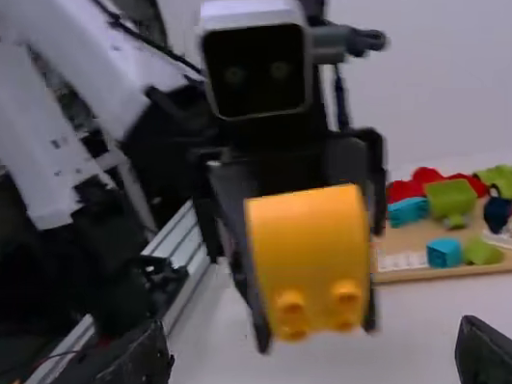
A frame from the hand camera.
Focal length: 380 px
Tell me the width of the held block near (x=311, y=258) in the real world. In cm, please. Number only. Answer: 3.2
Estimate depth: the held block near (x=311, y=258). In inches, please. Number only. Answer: 4.0
